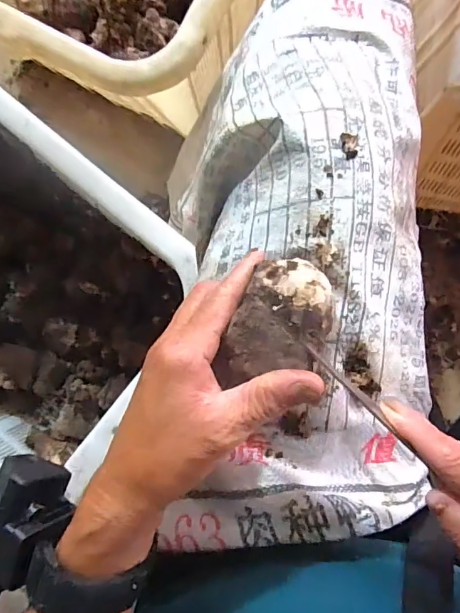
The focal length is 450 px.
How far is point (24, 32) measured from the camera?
0.49m

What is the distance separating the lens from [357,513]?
27.7cm

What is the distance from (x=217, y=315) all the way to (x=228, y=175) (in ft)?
0.48

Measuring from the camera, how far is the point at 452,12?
17.44 inches

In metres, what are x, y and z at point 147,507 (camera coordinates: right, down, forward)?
(-0.039, 0.099, 0.226)

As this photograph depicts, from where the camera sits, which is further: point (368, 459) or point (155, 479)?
point (368, 459)

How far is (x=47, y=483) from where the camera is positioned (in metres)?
0.26

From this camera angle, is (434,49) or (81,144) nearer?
(434,49)

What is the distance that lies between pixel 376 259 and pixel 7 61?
78.4cm

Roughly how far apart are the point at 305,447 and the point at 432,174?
1.408 ft

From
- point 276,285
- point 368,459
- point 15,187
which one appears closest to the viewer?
point 276,285

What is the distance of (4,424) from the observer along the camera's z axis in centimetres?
73.3

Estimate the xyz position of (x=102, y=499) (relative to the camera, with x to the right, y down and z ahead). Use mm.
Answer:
(-61, 95, 227)

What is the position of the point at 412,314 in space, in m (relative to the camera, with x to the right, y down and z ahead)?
(0.131, 0.006, 0.308)

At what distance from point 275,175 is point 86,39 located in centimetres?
60.5

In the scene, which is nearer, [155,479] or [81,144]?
[155,479]

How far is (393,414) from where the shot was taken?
229 mm

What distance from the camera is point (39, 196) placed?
71.6 centimetres

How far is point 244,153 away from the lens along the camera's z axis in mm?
324

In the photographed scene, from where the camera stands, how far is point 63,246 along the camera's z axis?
743 millimetres

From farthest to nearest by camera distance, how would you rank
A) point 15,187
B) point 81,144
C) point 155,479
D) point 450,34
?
1. point 81,144
2. point 15,187
3. point 450,34
4. point 155,479

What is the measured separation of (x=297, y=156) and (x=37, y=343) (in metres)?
0.58

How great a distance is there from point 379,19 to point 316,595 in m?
0.42
